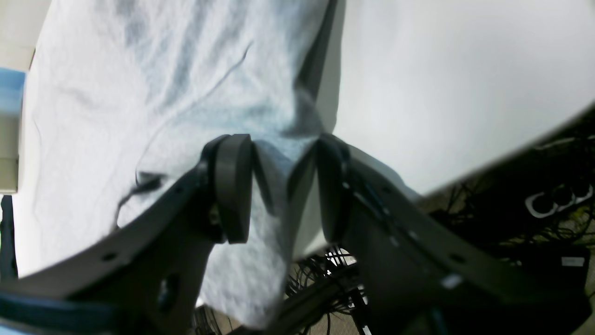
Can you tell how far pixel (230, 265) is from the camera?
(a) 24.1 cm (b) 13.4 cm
(b) 13.4 cm
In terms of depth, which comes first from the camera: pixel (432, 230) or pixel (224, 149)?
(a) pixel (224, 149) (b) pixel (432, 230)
(b) pixel (432, 230)
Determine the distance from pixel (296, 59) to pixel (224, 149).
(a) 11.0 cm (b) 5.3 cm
(b) 5.3 cm
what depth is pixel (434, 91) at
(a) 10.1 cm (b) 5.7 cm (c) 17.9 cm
(a) 10.1 cm
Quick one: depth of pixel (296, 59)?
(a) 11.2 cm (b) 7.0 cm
(a) 11.2 cm
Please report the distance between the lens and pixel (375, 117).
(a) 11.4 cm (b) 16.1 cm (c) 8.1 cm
(a) 11.4 cm
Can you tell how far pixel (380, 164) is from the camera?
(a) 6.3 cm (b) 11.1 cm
(b) 11.1 cm
